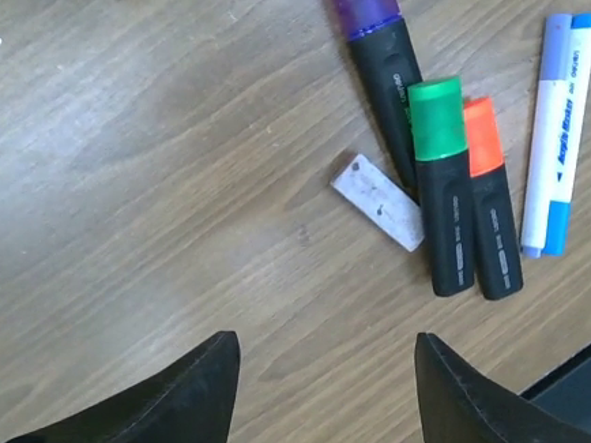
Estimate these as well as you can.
To grasp the small white eraser near x=361, y=181, the gripper must open about 20 millimetres.
In the comparison of the orange marker near x=497, y=250 and the small white eraser near x=361, y=181, the larger is the orange marker.
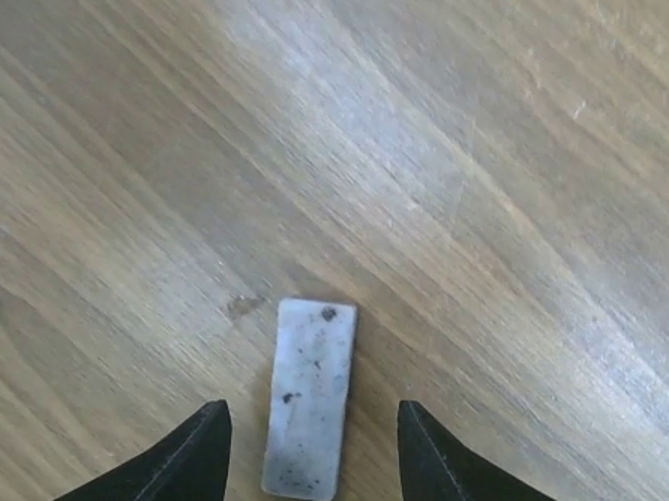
To grasp the speckled eraser, the gripper must open about 20 millimetres.
